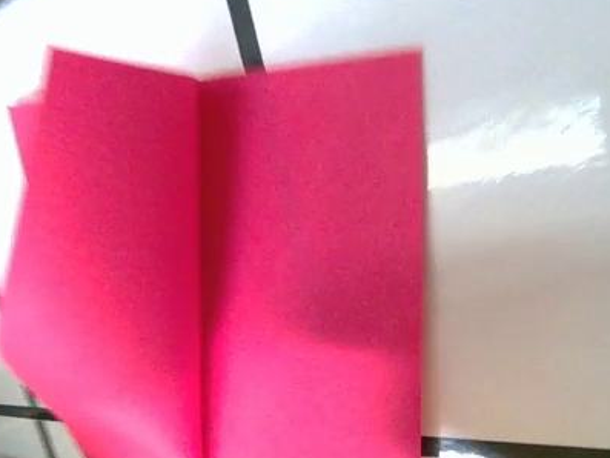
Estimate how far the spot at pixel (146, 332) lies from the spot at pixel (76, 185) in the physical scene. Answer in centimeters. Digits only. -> 2.9
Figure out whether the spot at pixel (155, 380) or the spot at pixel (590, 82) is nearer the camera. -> spot at pixel (590, 82)
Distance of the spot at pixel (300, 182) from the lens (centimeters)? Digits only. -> 10.2
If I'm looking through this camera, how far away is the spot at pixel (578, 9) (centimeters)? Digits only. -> 7.8
